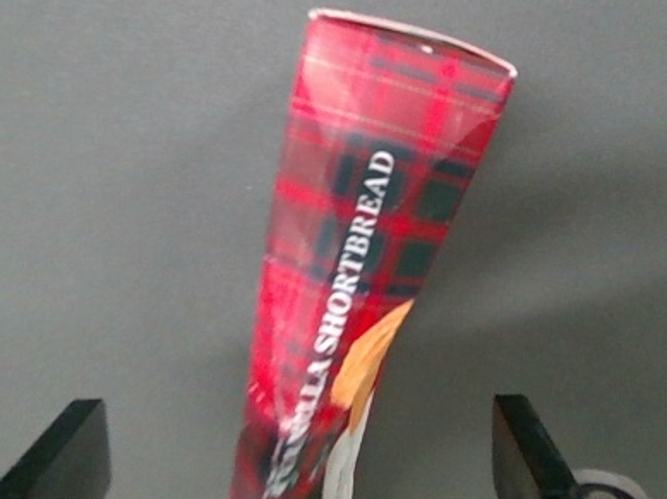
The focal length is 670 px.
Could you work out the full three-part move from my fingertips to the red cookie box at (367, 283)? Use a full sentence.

The end effector reaches the red cookie box at (367, 283) with its fingertips after moving 16 mm right, 41 mm up and 31 mm back.

